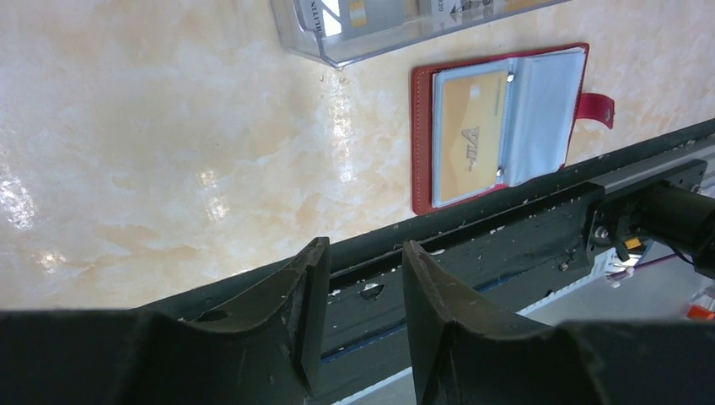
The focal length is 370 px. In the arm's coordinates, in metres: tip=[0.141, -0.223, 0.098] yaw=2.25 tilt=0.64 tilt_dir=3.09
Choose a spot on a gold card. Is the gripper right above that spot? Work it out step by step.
Gold card: at (472, 94)
Spot straight below the gripper: (298, 181)
Gap right in the picture ≈ 0.117 m
Gap up in the picture ≈ 0.047 m
Picture right, in the arm's axes = (cos(yaw), sin(yaw)) = (cos(2.25), sin(2.25)) = (-0.628, 0.778)
Picture up, in the arm's axes = (-sin(yaw), cos(yaw)) = (-0.778, -0.628)
Move = gap right · picture right + gap up · picture up = 0.117 · (-0.628, 0.778) + 0.047 · (-0.778, -0.628) = (-0.110, 0.062) m
New position = tip + move = (0.141, -0.223) + (-0.110, 0.062) = (0.031, -0.161) m
Length of the move = √((-0.110)² + 0.062²) = 0.126 m
Lined up (within 0.02 m)? 0.126 ≥ 0.02, so no
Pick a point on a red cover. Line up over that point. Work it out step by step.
Red cover: at (594, 105)
Spot straight below the gripper: (298, 181)
Gap right in the picture ≈ 0.240 m
Gap up in the picture ≈ 0.035 m
Picture right, in the arm's axes = (cos(yaw), sin(yaw)) = (cos(2.25), sin(2.25)) = (-0.628, 0.778)
Picture up, in the arm's axes = (-sin(yaw), cos(yaw)) = (-0.778, -0.628)
Move = gap right · picture right + gap up · picture up = 0.240 · (-0.628, 0.778) + 0.035 · (-0.778, -0.628) = (-0.178, 0.165) m
New position = tip + move = (0.141, -0.223) + (-0.178, 0.165) = (-0.037, -0.058) m
Length of the move = √((-0.178)² + 0.165²) = 0.243 m
Lined up before the move (within 0.02 m)? 0.243 ≥ 0.02, so no
